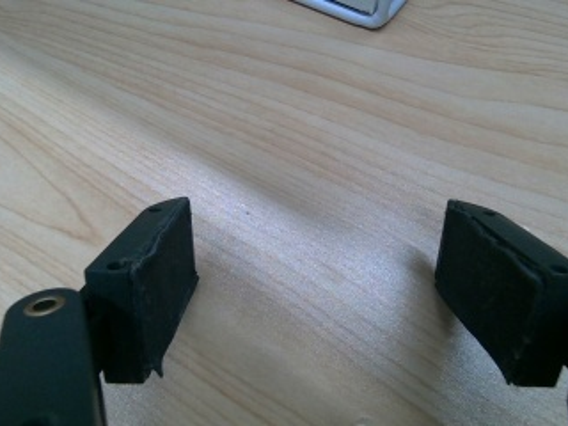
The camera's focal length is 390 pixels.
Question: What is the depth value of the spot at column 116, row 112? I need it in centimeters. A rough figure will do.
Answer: 13 cm

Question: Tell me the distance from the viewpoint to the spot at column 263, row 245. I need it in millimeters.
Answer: 110 mm

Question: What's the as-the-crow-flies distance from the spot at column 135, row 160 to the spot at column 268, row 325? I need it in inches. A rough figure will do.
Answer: 3 in

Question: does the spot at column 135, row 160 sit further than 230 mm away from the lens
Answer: No

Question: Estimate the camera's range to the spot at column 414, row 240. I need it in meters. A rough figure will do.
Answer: 0.11 m

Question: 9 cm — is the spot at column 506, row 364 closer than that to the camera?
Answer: Yes

